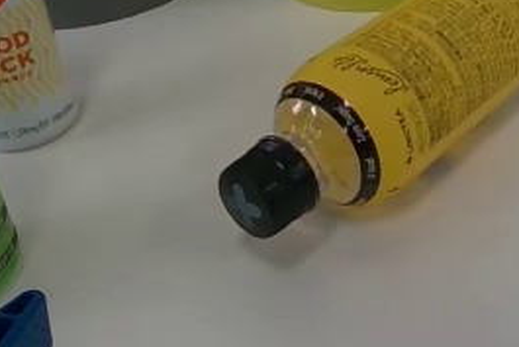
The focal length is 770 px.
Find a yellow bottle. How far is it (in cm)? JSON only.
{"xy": [377, 108], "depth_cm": 28.2}
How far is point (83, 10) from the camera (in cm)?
52.6
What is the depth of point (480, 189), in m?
0.317
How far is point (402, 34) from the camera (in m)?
0.308
